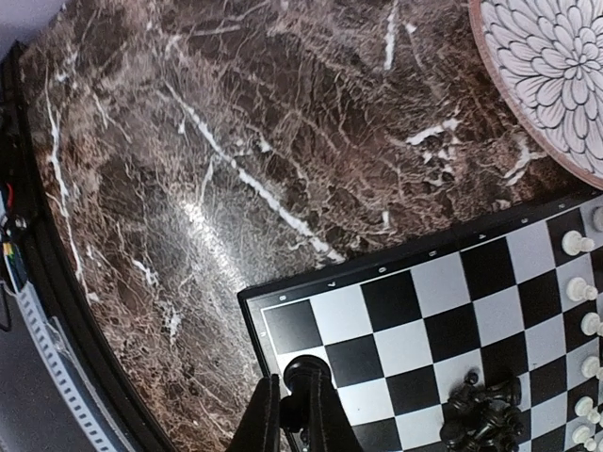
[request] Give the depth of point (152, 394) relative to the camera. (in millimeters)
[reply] 241 mm
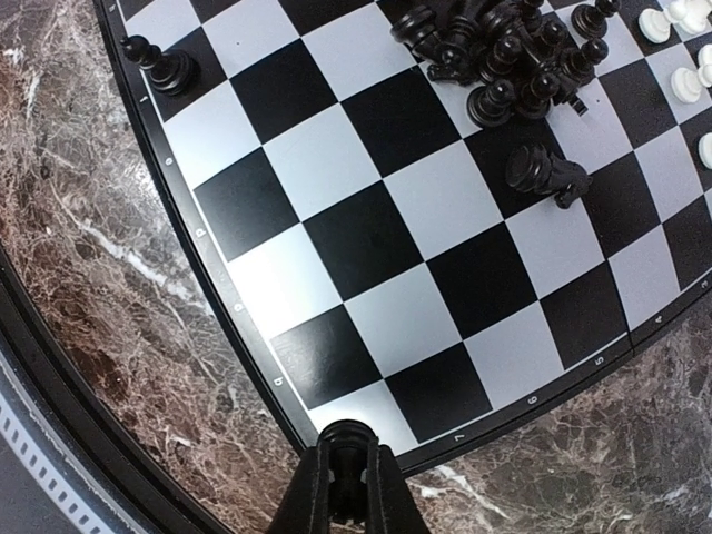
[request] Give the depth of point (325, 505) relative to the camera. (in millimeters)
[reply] 63 mm
